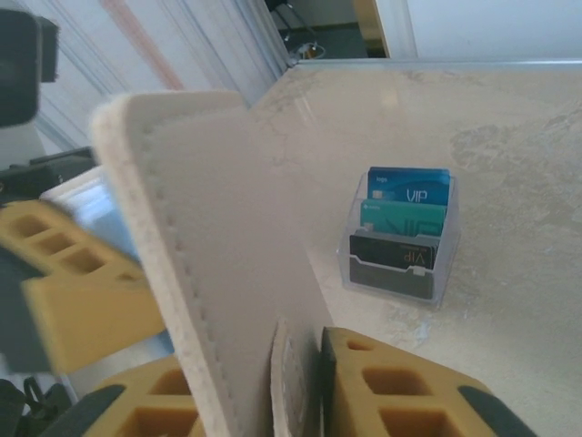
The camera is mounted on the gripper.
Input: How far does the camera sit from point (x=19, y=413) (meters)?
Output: 0.37 m or so.
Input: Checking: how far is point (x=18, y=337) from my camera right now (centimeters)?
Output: 11 cm, roughly.
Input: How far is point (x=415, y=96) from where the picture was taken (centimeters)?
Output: The depth is 56 cm.
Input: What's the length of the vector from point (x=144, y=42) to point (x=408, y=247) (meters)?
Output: Roughly 0.61 m in a straight line.
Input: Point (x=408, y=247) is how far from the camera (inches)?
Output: The depth is 14 in.
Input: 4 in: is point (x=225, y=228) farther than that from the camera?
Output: No
